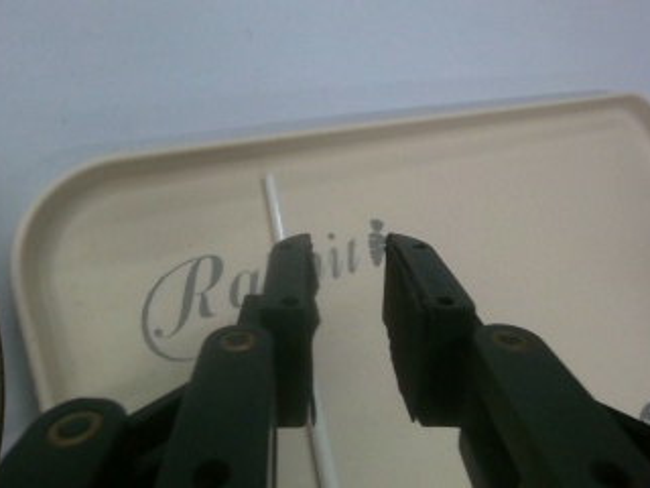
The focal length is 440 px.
Input: Please tell me the depth of the white stick located at (x=273, y=204) as seen from the camera. Use inches. Just the number.
Output: 6.4
Input: Camera-to-point (x=191, y=157) range? Use inches. Just the number.
Output: 5.8
Input: distance camera point (x=37, y=114)
Use inches. Just the number.
Output: 5.3
Input: Straight-line distance, point (x=472, y=41) to the white stick located at (x=273, y=204)? Use inches. Just the number.
Output: 6.4
Input: distance camera point (x=116, y=41)
Use inches. Just the number.
Output: 6.0
Input: Does point (x=289, y=188) appear closer to the camera than point (x=472, y=41) in this picture? Answer yes or no.
Output: yes
